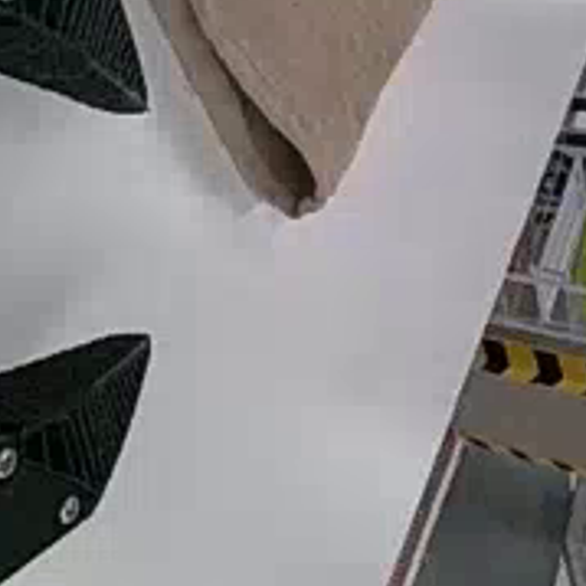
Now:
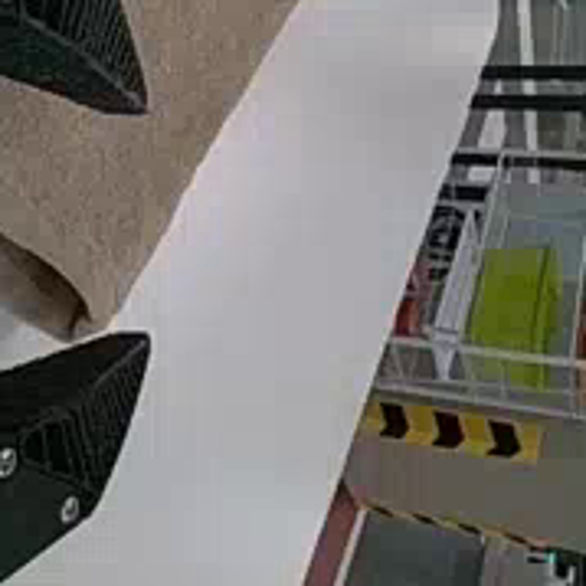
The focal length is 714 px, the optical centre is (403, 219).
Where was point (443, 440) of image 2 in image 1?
[542, 378]
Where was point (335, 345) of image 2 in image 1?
[469, 253]
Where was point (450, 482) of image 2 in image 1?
[548, 420]
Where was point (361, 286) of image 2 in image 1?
[492, 204]
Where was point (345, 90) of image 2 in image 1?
[485, 25]
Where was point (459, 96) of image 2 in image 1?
[582, 35]
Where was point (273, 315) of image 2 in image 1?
[423, 219]
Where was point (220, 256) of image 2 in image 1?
[387, 163]
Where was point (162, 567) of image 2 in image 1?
[339, 409]
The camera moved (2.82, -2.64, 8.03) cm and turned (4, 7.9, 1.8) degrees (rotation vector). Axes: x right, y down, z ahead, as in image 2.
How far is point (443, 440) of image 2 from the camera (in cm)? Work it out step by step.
Match in image 1: (542, 378)
Lens distortion: small
Corrected for the turn = (542, 378) rotated by (-4, -7.9, -1.8) degrees = (449, 425)
Disparity in y = 425 - 440 = -15 px
Pixels from centre = 425 - 219 = 206 px
Depth = (focal length * move down - pixels from centre * move ahead) / disparity = (714 * (-2.64) - 206 * 8.03) / (-15) = (-1884.96 - 1654.18) / (-15) = -3539.14 / (-15) = 235.9 cm
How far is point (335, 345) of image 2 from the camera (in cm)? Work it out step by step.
Match in image 1: (469, 253)
Lens distortion: small
Corrected for the turn = (469, 253) rotated by (-4, -7.9, -1.8) degrees = (372, 303)
Disparity in y = 303 - 345 = -42 px
Pixels from centre = 303 - 219 = 84 px
Depth = (focal length * move down - pixels from centre * move ahead) / disparity = (714 * (-2.64) - 84 * 8.03) / (-42) = (-1884.96 - 674.52) / (-42) = -2559.48 / (-42) = 60.9 cm
